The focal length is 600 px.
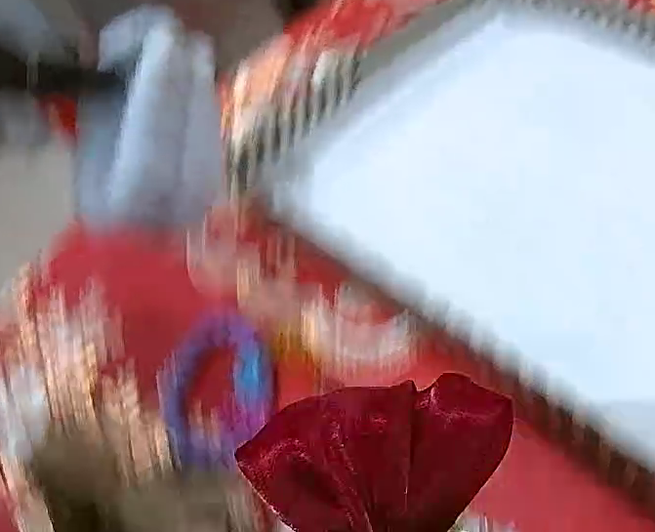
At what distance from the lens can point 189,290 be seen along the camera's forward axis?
0.315 m

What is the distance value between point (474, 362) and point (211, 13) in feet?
5.240

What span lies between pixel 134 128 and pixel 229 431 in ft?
0.424

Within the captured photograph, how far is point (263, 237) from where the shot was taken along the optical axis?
31.8 centimetres

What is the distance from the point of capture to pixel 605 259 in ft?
0.769

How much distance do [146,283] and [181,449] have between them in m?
0.116

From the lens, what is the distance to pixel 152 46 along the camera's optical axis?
0.207m

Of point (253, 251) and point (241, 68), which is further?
point (241, 68)

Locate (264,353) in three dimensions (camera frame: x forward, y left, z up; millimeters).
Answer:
(265, 28, -39)

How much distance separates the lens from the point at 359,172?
31.9 centimetres

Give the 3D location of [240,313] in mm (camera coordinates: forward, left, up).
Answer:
(290, 42, -22)

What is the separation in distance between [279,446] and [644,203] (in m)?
0.204

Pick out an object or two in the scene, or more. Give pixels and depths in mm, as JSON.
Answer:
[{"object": "white pouch", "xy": [153, 117], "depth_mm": 202}, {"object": "dark red satin pouch", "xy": [378, 454], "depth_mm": 123}]

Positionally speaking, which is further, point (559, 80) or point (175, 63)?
point (559, 80)

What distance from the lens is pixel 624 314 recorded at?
21.5cm

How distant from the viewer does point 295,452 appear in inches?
5.05

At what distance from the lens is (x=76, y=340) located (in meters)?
0.329

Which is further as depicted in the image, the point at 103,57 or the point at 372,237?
the point at 372,237
